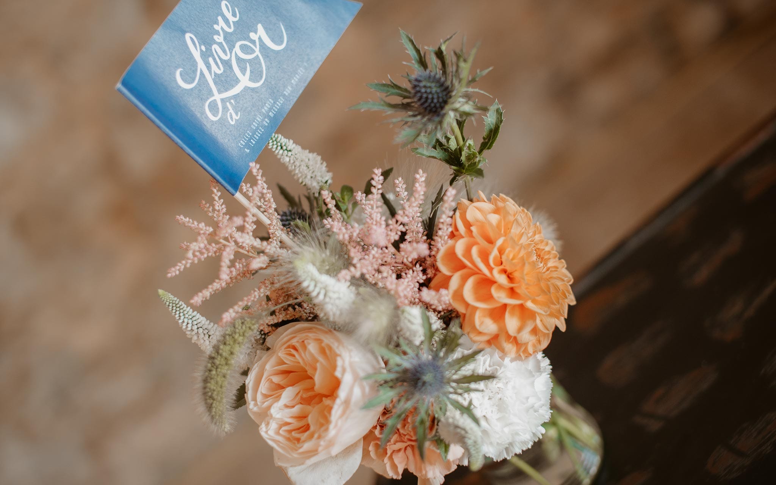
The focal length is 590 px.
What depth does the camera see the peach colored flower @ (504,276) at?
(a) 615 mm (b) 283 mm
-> b
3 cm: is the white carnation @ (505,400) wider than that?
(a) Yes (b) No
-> a
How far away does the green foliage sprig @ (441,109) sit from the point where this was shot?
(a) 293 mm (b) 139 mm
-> a
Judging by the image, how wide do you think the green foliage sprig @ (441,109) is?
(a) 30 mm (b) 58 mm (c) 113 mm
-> b
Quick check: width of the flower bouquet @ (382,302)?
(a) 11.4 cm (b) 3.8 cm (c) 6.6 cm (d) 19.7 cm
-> d
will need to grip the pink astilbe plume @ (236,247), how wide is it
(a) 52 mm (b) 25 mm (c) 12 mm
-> a
